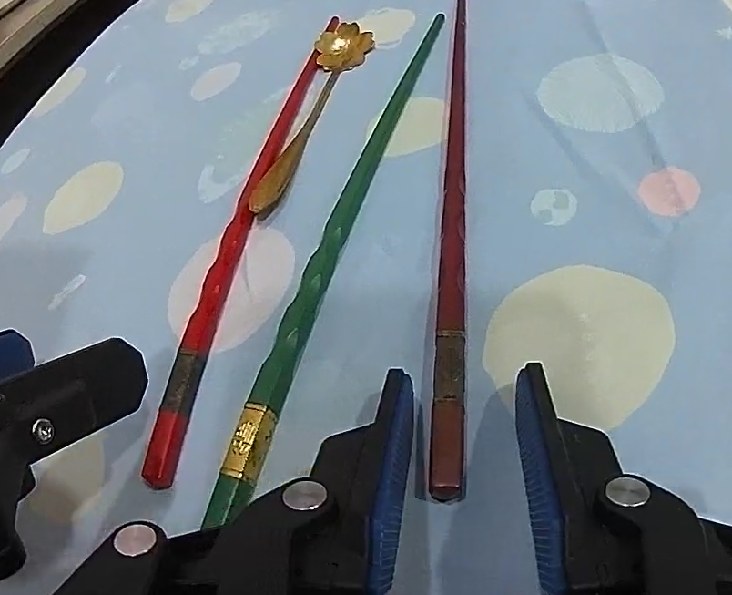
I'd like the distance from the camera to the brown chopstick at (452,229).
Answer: about 0.158m
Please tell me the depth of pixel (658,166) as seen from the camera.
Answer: about 0.152m
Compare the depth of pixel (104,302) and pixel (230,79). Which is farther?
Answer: pixel (230,79)
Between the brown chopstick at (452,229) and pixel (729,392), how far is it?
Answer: about 0.087m
